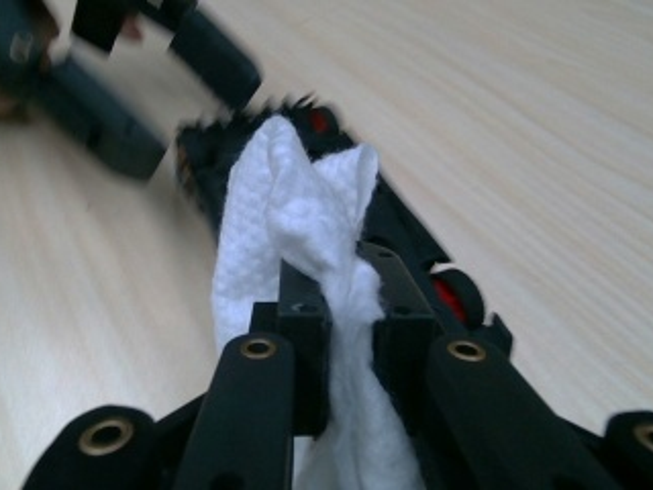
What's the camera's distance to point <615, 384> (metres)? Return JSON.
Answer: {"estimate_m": 0.155}
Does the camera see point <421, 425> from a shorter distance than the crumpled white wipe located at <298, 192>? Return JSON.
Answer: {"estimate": true}
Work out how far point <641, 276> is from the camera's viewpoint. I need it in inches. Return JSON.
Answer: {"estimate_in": 7.1}
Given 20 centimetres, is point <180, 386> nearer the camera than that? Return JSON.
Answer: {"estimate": true}
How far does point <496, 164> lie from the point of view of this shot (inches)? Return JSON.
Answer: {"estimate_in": 8.5}
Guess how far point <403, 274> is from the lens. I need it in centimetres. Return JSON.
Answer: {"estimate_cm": 9.0}
